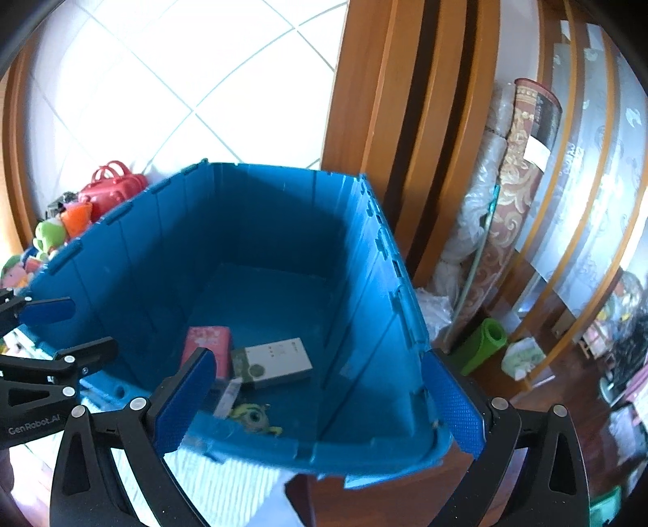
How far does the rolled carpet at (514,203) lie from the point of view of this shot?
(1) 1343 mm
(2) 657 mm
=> (2) 657 mm
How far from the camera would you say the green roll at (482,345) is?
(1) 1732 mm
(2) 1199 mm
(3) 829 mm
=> (3) 829 mm
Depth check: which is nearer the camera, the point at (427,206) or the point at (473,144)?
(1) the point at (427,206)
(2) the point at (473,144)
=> (2) the point at (473,144)
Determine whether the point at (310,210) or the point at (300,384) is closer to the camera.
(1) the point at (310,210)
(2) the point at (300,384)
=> (2) the point at (300,384)
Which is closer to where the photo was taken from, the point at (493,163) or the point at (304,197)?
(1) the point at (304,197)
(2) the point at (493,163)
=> (1) the point at (304,197)
